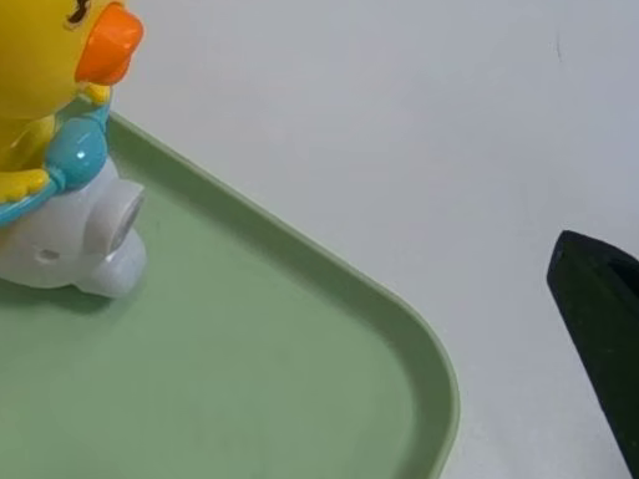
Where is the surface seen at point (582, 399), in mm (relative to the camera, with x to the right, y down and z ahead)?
(86, 54, 281)

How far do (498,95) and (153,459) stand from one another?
222 millimetres

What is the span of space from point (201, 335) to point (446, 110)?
6.11 inches

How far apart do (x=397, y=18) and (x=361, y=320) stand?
6.24 inches

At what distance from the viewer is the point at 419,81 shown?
342 mm

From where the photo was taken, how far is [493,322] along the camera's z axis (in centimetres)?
28.6

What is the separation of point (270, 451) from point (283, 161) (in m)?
0.109

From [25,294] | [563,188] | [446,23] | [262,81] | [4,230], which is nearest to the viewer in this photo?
[4,230]

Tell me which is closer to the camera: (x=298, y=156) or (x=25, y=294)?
(x=25, y=294)

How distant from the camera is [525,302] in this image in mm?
296

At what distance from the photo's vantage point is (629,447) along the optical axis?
0.356 feet

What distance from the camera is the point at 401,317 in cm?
25.8

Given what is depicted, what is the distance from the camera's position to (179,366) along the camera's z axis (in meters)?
0.228

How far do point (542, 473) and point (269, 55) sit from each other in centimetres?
17.9

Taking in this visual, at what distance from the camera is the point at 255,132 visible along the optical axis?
0.293 meters

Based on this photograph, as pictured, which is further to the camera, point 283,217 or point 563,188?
point 563,188

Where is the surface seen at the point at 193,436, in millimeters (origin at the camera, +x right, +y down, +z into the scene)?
(-35, 55, 219)

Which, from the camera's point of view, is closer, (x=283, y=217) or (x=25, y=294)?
(x=25, y=294)

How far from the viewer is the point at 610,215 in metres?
0.339

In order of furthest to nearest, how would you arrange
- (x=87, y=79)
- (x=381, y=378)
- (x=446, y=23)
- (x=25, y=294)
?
(x=446, y=23)
(x=381, y=378)
(x=25, y=294)
(x=87, y=79)

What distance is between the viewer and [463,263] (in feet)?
0.971

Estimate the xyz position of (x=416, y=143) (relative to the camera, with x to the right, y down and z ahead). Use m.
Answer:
(0.036, -0.036, 0.321)

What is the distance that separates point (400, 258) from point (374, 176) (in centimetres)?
3.5
